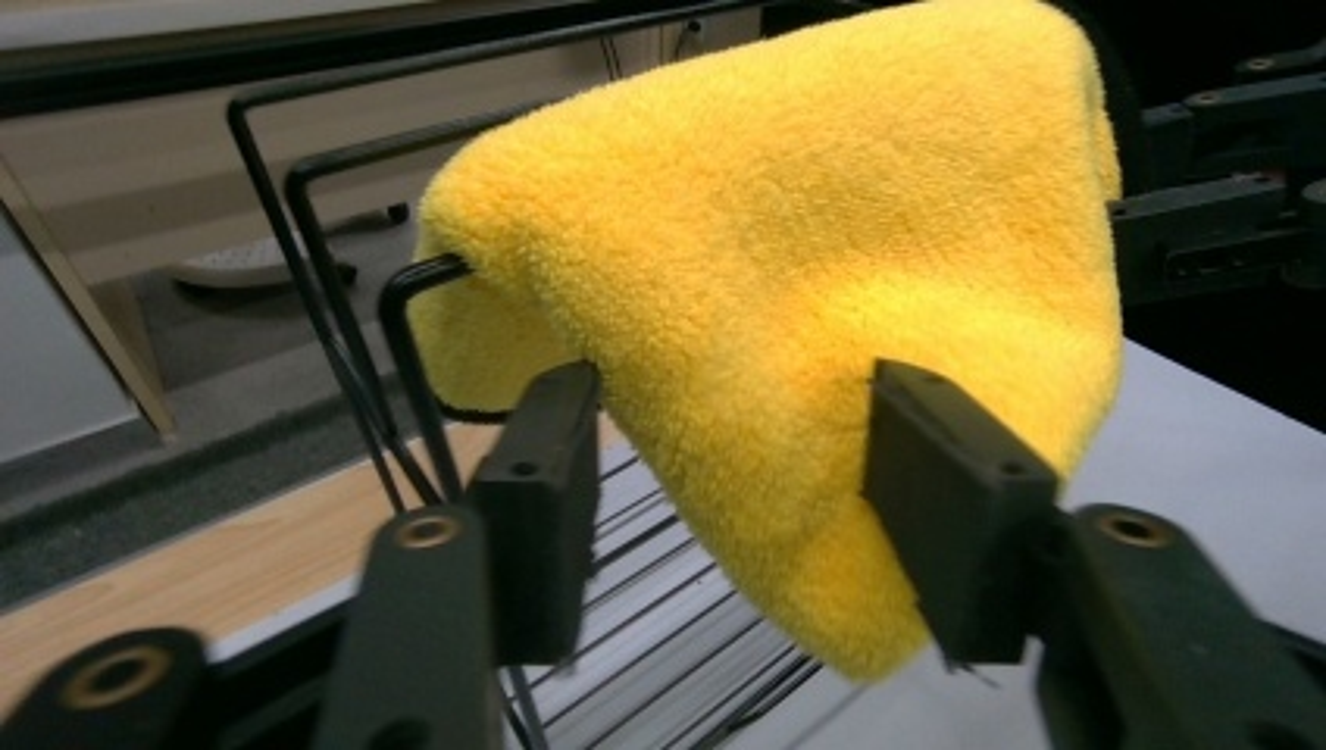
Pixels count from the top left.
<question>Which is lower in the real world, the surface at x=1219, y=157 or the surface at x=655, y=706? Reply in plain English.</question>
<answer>Of the surface at x=1219, y=157 and the surface at x=655, y=706, the surface at x=655, y=706 is lower.</answer>
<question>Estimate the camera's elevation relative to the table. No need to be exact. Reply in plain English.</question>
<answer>The lens's height over the table is 0.31 metres.</answer>
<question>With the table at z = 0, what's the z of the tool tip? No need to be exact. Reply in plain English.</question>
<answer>To bring its tips level with the table, the hand must descend 0.23 metres.</answer>
